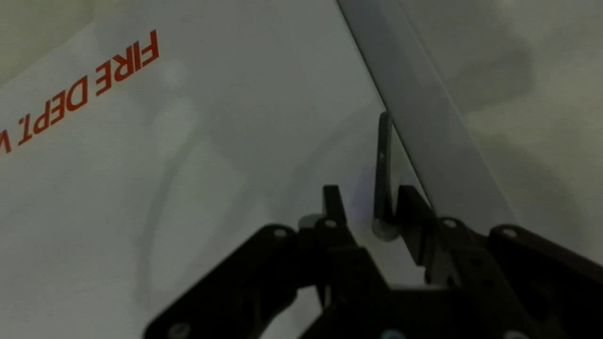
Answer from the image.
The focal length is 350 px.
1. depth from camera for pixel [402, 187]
16.3 cm.
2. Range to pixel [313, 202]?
22.3 cm.
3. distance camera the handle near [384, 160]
18.6 cm.
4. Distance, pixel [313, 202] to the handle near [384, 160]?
5.9 cm.
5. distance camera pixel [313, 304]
20.5 cm.
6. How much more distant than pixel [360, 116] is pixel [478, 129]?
6.1 cm.
